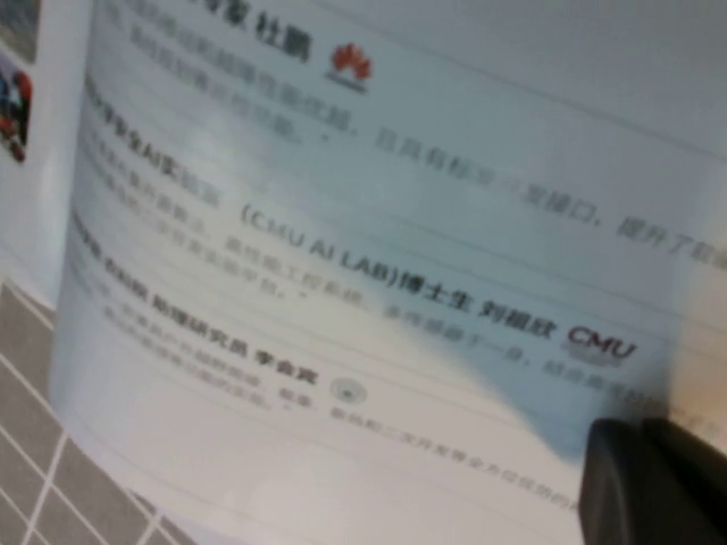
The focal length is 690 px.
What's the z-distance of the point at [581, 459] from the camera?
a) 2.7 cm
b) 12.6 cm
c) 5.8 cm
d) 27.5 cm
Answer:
b
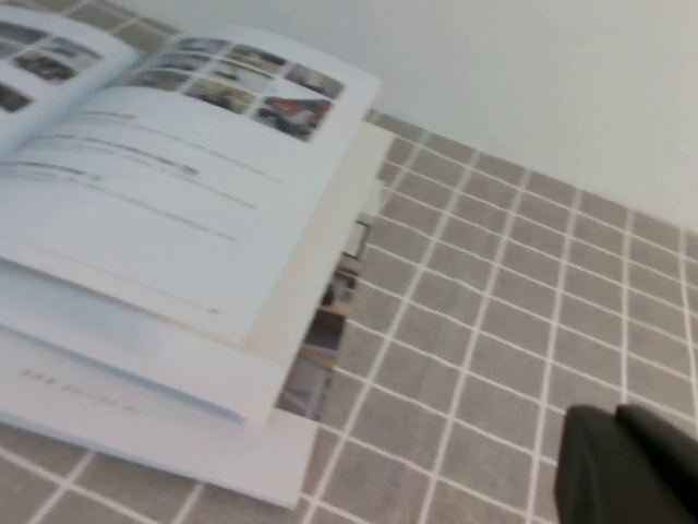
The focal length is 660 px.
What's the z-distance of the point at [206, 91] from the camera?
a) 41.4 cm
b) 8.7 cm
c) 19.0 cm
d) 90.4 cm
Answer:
a
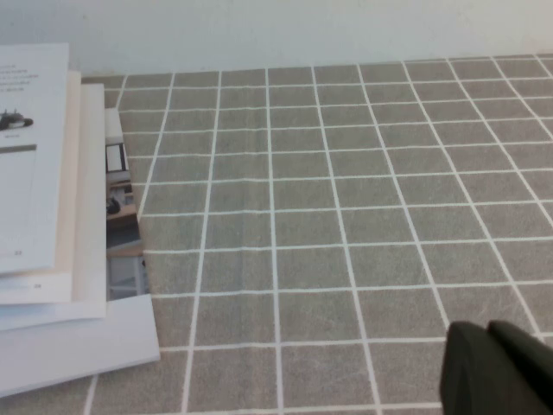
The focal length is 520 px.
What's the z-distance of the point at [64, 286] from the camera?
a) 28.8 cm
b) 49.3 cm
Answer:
a
